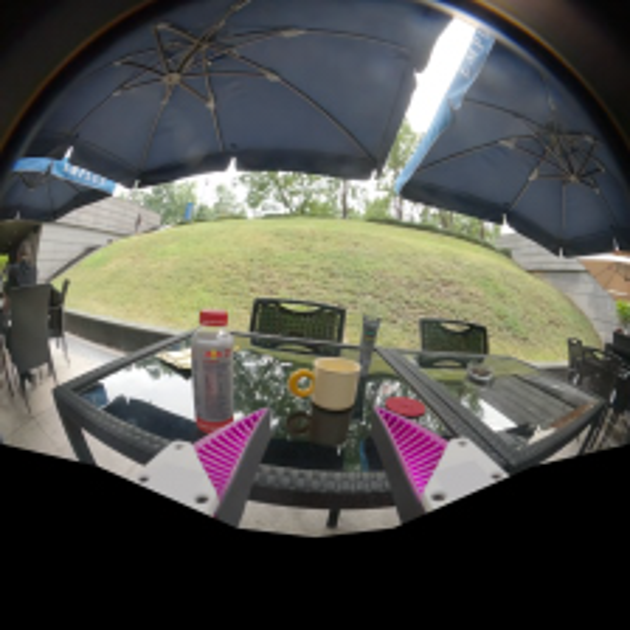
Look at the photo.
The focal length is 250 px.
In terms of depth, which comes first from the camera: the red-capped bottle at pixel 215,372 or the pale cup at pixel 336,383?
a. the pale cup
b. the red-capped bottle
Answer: b
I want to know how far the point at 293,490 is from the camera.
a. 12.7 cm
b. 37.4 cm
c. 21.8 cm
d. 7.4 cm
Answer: c
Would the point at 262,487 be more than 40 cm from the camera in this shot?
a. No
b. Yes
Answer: a
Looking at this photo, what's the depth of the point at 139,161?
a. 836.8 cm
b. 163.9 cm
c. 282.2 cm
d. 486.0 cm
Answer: b
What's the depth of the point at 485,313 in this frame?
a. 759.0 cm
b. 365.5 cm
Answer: b
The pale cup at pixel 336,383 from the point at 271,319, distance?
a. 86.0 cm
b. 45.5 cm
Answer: a
